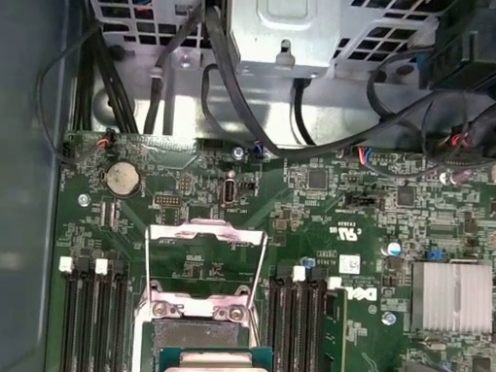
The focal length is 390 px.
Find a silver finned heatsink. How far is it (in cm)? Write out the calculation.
Location: (452, 293)
Opposite edges: (413, 295), (492, 299)
Span in pixels = √((492 − 413)² + (299 − 295)²) = 79 px
True span ≈ 4.6 cm
Depth = focal length × true span / span in pixels = 390 × 4.6 / 79 = 22.7 cm
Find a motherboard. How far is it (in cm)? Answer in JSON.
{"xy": [348, 269], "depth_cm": 24.2}
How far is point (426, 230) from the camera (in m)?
0.246
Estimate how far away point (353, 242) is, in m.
0.244
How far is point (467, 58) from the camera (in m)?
0.176
